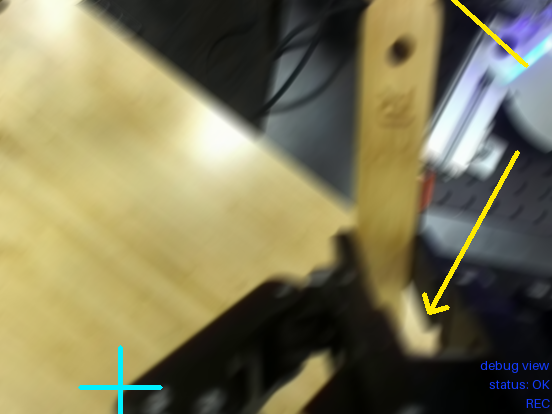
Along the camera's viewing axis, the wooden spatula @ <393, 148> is fourteen centimetres out.
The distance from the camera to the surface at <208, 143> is thirty-six centimetres.
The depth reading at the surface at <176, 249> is thirty-six centimetres.
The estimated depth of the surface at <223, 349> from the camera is ten centimetres.
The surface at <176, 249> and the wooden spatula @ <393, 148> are twenty-six centimetres apart.
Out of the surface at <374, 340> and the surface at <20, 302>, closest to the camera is the surface at <374, 340>.
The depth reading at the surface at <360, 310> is ten centimetres.
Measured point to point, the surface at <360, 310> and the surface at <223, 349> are three centimetres apart.
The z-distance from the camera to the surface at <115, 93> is thirty-seven centimetres.
